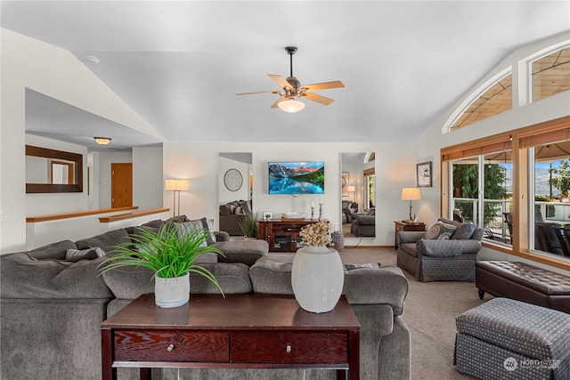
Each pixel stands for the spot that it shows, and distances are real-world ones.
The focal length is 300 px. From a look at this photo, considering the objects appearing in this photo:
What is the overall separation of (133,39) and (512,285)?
4491 millimetres

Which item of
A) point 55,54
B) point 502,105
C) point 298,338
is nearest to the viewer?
point 298,338

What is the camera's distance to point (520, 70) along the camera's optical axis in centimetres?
377

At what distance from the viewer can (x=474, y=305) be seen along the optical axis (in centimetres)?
338

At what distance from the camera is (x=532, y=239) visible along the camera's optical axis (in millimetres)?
3797

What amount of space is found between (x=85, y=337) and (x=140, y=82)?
356 centimetres

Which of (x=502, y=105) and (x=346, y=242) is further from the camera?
(x=346, y=242)

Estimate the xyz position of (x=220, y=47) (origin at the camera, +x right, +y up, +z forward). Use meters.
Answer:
(-0.69, 1.52, 3.24)

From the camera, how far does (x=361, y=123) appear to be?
5699mm

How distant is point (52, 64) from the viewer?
3.29 meters

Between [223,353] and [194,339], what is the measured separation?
14 centimetres

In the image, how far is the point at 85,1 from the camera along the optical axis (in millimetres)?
2398

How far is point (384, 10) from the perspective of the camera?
2551mm

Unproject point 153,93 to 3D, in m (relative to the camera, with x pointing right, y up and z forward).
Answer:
(-1.98, 1.45, 4.57)

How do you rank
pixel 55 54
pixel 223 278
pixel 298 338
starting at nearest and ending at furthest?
pixel 298 338 → pixel 223 278 → pixel 55 54

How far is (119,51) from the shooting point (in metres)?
3.39

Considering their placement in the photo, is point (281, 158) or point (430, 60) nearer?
point (430, 60)

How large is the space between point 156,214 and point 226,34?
12.5ft

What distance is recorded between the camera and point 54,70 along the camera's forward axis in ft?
11.0

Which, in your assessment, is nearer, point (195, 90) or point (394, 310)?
point (394, 310)

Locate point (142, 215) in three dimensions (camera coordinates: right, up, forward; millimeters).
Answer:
(-2354, -428, 5023)

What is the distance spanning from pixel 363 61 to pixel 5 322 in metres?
4.12

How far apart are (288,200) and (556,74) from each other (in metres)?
4.67
